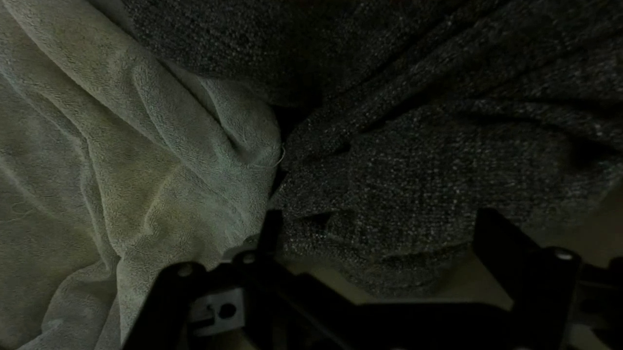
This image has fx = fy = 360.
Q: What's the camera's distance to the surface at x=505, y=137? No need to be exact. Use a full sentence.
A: Relative to the camera, the surface at x=505, y=137 sits at a depth of 214 mm.
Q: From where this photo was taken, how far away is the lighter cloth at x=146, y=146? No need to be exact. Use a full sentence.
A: Along the camera's viewing axis, the lighter cloth at x=146, y=146 is 382 mm out.
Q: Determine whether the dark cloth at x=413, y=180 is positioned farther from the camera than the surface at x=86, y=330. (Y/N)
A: N
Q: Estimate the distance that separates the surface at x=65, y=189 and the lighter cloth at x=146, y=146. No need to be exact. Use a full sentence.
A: The 3D distance between the surface at x=65, y=189 and the lighter cloth at x=146, y=146 comes to 116 mm.
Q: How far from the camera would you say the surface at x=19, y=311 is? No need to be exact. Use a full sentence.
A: In camera coordinates, the surface at x=19, y=311 has a depth of 422 mm.
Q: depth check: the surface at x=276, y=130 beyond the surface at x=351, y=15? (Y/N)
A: Y
